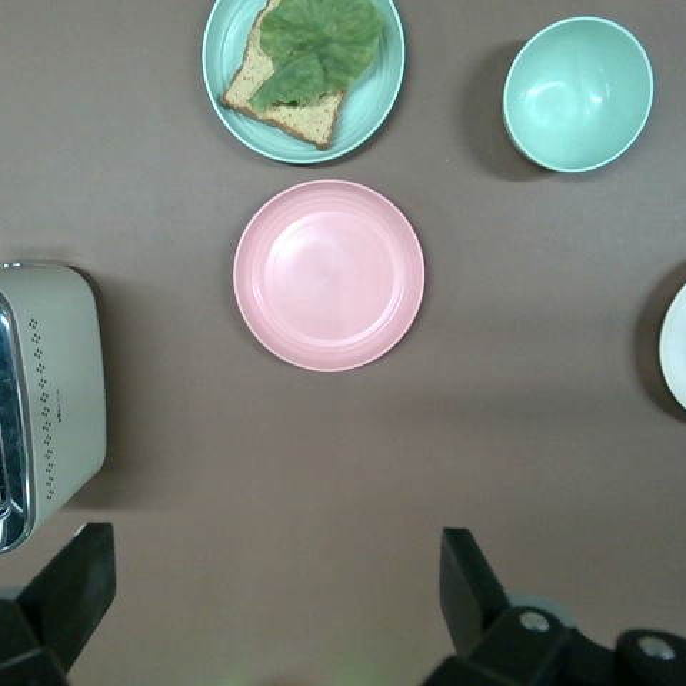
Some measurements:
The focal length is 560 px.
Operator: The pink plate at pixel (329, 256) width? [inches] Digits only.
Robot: 7.8
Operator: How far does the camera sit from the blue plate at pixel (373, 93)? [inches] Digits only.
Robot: 21.7
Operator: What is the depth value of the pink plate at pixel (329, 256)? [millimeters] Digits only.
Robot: 592
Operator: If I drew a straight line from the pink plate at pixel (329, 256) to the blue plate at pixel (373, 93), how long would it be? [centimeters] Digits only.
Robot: 16.7
